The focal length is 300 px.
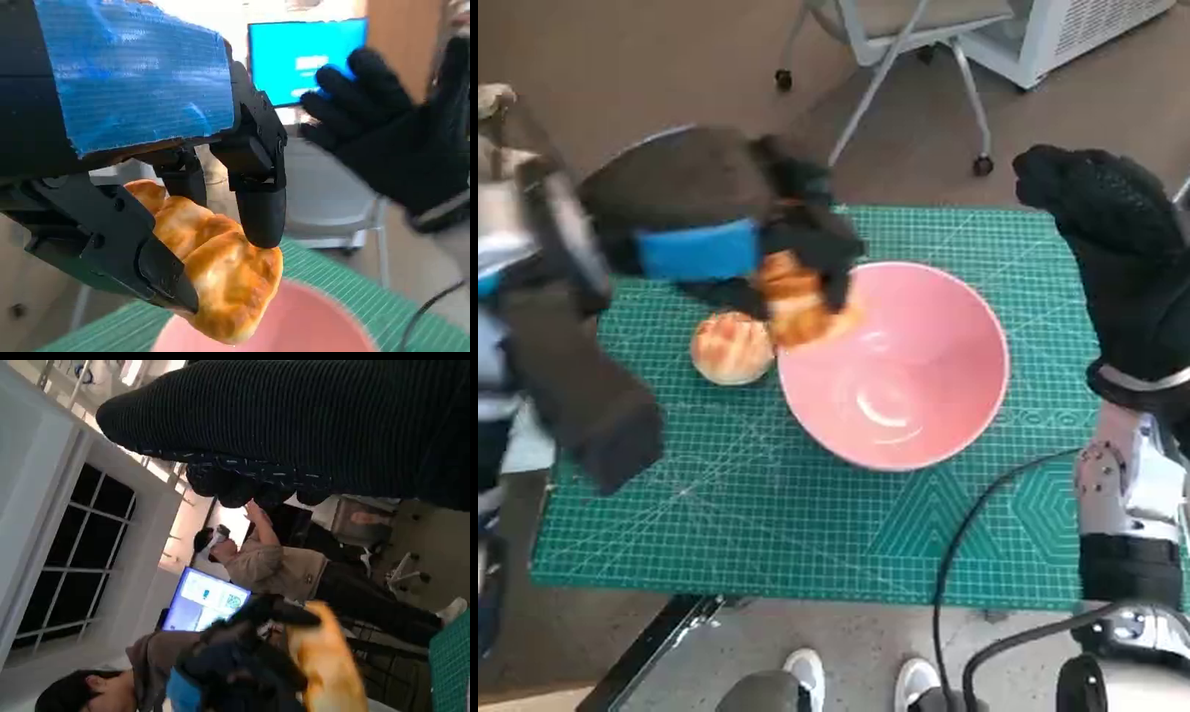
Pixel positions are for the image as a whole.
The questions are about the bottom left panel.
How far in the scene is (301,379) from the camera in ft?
0.248

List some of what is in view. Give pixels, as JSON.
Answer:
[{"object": "bread", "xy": [327, 664]}, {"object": "lit monitor", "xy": [201, 598]}]

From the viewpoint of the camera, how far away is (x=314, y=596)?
130.2 centimetres

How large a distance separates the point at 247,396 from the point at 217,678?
0.739ft

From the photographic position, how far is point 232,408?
7.9 centimetres

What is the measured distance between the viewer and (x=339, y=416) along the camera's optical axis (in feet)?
0.238

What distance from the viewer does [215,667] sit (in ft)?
0.789

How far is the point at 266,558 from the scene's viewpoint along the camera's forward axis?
1.327 metres

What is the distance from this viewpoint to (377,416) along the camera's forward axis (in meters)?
0.069

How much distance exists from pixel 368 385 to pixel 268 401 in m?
0.024

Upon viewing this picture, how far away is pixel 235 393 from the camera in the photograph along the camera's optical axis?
0.079 m

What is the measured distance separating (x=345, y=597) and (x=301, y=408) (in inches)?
51.29

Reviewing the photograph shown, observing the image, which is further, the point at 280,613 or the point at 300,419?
the point at 280,613

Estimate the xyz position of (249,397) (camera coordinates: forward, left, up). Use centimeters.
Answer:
(7.8, -0.4, 3.6)

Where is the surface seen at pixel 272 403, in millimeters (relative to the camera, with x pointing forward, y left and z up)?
(77, -10, 35)

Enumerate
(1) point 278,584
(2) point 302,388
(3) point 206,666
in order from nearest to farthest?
1. (2) point 302,388
2. (3) point 206,666
3. (1) point 278,584
